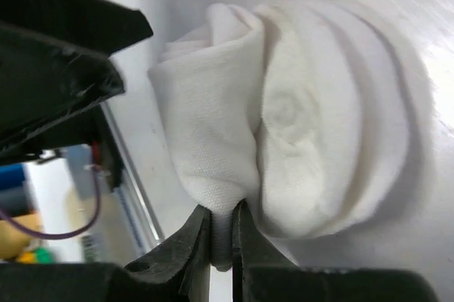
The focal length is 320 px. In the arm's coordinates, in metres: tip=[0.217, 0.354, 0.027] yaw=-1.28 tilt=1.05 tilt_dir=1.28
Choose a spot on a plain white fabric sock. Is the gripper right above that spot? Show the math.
Plain white fabric sock: at (207, 77)
Going straight down, the gripper lands at: (251, 199)
Error right in the picture ≈ 0.015 m (measured in the arm's xy plane; from this camera angle, the point appears left of the landing spot)
Error up in the picture ≈ 0.061 m
Picture right, in the arm's axes = (cos(yaw), sin(yaw)) = (cos(-1.28), sin(-1.28)) = (0.287, -0.958)
Picture up, in the arm's axes = (-sin(yaw), cos(yaw)) = (0.958, 0.287)
Move = error right * picture right + error up * picture up = 0.015 * (0.287, -0.958) + 0.061 * (0.958, 0.287) = (0.063, 0.003) m
New position = tip + move = (0.217, 0.354) + (0.063, 0.003) = (0.280, 0.357) m
Length of the move = sqrt(0.063^2 + 0.003^2) = 0.063 m
Lined up (within 0.02 m)? 0.063 >= 0.02, so no
